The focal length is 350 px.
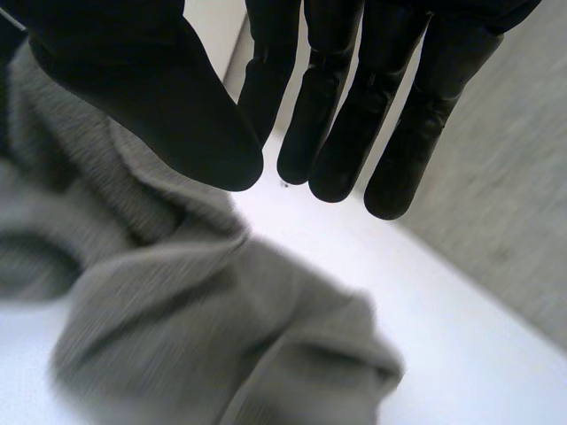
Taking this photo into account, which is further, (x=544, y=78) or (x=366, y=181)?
(x=366, y=181)

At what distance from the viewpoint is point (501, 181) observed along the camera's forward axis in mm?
571

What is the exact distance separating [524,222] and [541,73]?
229 millimetres

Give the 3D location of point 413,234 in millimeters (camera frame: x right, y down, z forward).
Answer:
(257, 48, 675)

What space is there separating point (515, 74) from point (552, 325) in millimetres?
401

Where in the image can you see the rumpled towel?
(196, 337)

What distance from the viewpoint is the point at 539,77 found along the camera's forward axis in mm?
525

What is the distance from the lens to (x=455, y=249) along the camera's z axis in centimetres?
62.9

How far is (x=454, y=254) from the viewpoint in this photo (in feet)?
2.068

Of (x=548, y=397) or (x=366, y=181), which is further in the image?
(x=366, y=181)

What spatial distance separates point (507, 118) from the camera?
55.8 cm

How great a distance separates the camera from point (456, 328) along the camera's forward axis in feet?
1.644

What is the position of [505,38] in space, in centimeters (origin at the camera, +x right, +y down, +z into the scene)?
(35.6, -27.1, 54.7)

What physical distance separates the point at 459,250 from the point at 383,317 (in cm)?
25.8

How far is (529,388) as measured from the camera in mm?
458

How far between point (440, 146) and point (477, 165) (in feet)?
0.231

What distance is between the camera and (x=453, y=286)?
1.935ft
